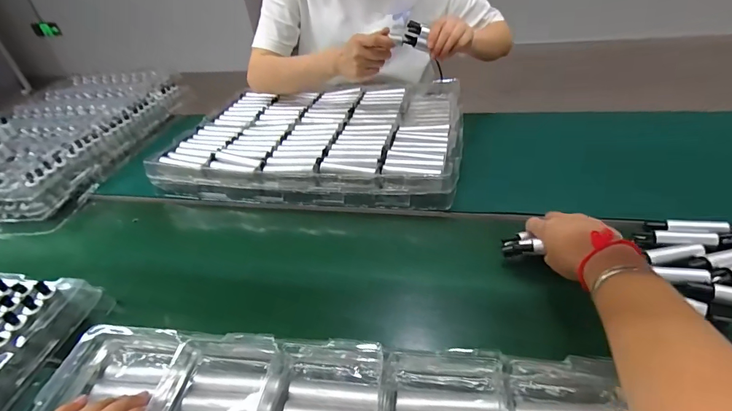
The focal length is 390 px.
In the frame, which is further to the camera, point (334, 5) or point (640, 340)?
point (334, 5)

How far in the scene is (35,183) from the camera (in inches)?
24.74

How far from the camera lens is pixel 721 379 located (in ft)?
0.704

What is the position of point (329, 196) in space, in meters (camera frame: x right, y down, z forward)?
(-0.055, -0.014, 0.584)

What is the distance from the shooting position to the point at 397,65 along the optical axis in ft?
2.796

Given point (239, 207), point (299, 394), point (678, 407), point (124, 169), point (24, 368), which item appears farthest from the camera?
point (124, 169)

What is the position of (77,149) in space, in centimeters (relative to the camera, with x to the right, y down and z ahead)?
(-51.7, -10.1, 69.1)

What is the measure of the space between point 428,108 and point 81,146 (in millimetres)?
661

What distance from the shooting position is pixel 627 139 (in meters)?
1.210

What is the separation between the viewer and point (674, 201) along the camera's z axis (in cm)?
115.7

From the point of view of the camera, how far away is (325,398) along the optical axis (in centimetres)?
34.1

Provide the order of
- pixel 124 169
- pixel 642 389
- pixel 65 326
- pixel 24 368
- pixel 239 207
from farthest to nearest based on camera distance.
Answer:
pixel 124 169 → pixel 239 207 → pixel 65 326 → pixel 24 368 → pixel 642 389

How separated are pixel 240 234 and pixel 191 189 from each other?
111 mm

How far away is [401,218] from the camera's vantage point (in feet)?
1.950

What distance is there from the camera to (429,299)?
616 millimetres

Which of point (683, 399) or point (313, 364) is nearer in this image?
point (683, 399)

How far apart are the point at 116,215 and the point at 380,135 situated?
0.490 metres

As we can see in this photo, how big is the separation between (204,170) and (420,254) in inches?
14.74

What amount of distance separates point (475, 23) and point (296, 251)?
0.603m

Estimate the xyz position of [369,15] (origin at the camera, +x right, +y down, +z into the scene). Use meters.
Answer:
(0.007, -0.396, 0.803)

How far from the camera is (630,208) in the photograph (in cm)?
124.9

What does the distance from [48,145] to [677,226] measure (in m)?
1.016

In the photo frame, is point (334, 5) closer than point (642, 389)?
No
